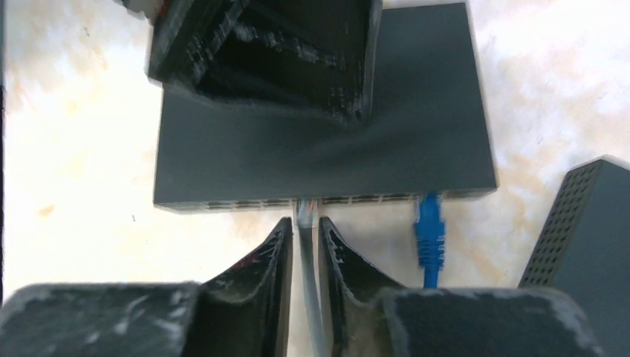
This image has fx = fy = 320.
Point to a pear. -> I can't answer that: there isn't a pear in the photo.
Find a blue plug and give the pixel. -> (429, 225)
